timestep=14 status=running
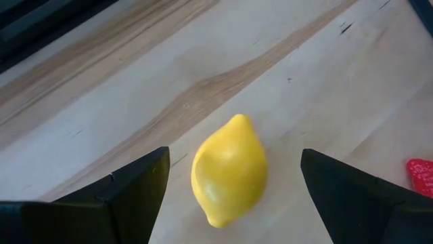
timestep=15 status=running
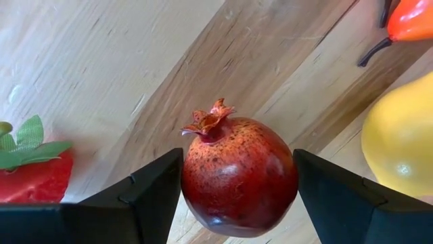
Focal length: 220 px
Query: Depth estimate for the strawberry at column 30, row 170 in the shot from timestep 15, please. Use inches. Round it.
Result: approximately 3 in
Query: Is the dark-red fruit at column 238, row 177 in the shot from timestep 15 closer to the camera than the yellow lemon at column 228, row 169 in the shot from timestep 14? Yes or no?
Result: yes
